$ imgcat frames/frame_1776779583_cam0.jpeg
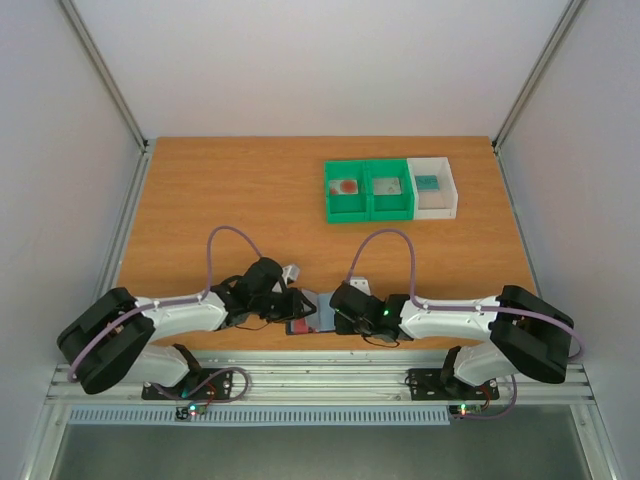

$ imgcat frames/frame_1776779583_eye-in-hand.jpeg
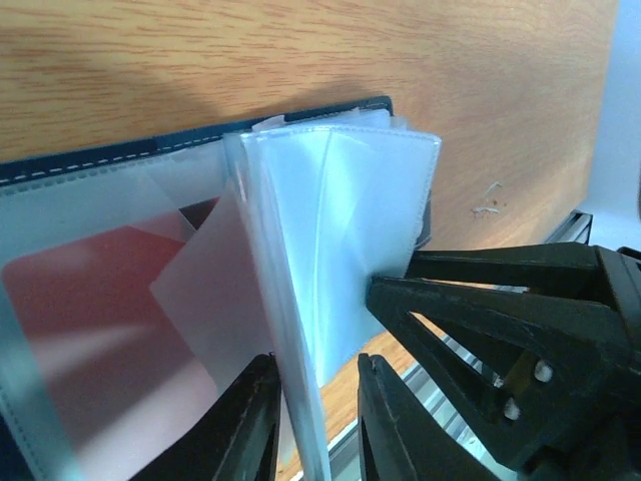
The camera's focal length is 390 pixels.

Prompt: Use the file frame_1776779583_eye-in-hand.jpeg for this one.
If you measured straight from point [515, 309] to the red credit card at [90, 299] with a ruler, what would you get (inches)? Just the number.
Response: 4.7

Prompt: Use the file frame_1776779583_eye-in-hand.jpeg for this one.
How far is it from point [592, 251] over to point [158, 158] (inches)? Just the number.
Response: 6.3

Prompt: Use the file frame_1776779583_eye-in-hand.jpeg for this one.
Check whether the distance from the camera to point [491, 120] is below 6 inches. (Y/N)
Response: N

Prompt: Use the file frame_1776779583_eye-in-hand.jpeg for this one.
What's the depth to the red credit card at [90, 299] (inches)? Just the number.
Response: 3.6

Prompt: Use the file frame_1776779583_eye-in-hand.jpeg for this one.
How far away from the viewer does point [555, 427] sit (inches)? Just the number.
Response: 4.7

